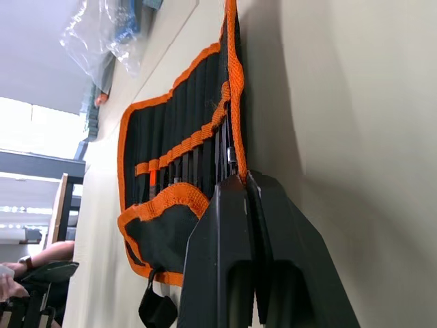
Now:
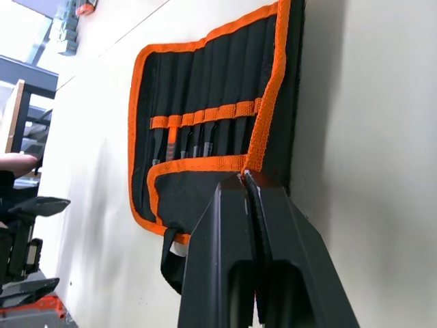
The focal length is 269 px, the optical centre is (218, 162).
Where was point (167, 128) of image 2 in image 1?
[148, 173]
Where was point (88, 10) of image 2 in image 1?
[103, 99]
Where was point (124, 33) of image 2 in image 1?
hidden
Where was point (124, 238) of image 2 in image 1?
[130, 294]
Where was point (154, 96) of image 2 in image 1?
[138, 147]
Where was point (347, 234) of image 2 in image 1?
hidden
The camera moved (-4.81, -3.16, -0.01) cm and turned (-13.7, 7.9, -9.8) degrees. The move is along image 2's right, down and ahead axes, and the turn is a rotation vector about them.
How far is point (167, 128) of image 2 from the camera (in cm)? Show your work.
In image 1: (148, 173)
Lens distortion: small
With the camera's turn undone = (148, 173) rotated by (13.7, -7.9, 9.8) degrees = (109, 91)
Disparity in x = 109 - 167 = -58 px
Pixels from centre = 109 - 218 = -109 px
Depth = (focal length × move right - pixels from centre × move ahead) / disparity = (269 × (-4.81) - (-109) × (-0.01)) / (-58) = (-1293.89 - 1.09) / (-58) = -1294.98 / (-58) = 22.3 cm
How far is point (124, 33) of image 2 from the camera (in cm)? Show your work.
In image 1: hidden, so can't triangulate
Depth by eye ≈ 39.0 cm
